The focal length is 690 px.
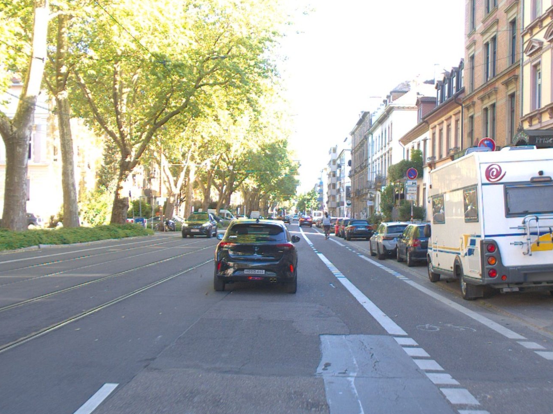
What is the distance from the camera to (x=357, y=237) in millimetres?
46826

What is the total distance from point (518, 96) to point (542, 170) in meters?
19.6

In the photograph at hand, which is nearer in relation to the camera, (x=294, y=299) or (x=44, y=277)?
(x=294, y=299)

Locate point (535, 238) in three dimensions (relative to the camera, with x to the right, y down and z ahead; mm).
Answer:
(4644, 546, 12147)

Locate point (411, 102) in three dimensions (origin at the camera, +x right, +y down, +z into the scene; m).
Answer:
(13.49, -9.94, 68.55)

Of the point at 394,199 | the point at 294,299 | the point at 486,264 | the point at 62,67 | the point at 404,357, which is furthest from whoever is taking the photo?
the point at 394,199

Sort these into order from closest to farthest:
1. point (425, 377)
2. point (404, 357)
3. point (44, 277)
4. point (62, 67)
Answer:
1. point (425, 377)
2. point (404, 357)
3. point (44, 277)
4. point (62, 67)

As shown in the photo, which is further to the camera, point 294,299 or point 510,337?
point 294,299

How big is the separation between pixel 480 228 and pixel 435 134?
3811 centimetres

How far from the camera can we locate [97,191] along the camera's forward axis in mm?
71161

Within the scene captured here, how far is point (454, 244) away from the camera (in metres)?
14.7

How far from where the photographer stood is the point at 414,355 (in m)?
7.87

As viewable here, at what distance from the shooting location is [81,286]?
1462cm

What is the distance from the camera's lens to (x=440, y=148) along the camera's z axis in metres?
47.1

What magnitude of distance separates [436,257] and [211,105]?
32333 mm

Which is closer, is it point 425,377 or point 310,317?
point 425,377

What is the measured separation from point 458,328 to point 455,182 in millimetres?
4794

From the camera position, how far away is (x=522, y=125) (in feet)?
97.7

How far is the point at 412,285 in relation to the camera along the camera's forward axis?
651 inches

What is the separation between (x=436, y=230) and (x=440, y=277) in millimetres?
1956

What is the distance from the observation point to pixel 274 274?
1314cm

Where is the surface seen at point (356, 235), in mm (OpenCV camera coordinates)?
(5420, 1827, 46478)

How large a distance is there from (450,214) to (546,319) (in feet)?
14.1
